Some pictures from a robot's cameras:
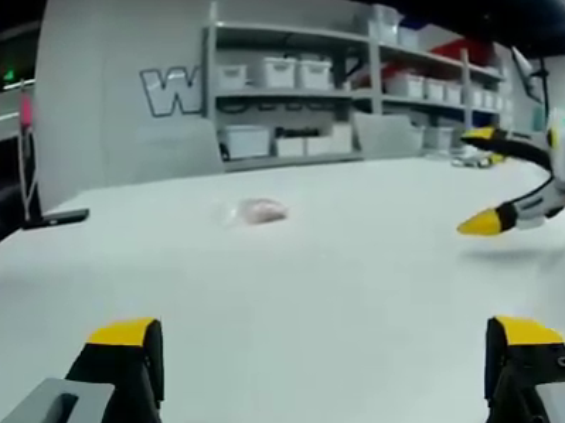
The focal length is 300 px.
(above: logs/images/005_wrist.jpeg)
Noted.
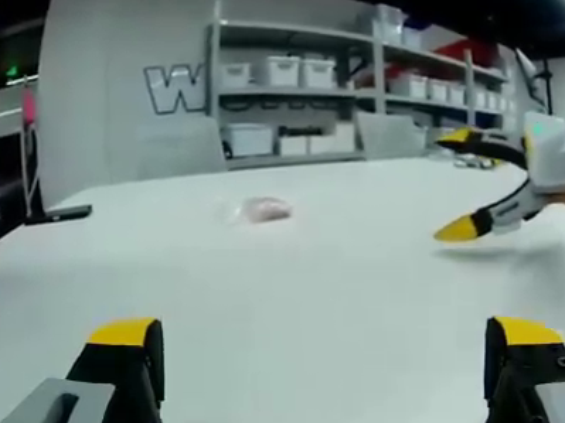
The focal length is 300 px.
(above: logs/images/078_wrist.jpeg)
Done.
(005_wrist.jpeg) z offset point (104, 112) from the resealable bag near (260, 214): 1.81 metres
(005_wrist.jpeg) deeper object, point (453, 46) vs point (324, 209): point (453, 46)
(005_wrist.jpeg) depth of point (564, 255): 0.23 metres
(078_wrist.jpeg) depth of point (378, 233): 0.39 metres
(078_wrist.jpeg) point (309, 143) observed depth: 2.64 metres
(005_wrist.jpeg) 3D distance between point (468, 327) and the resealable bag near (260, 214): 0.36 metres
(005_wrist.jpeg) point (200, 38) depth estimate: 2.51 metres
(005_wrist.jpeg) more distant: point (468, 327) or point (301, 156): point (301, 156)
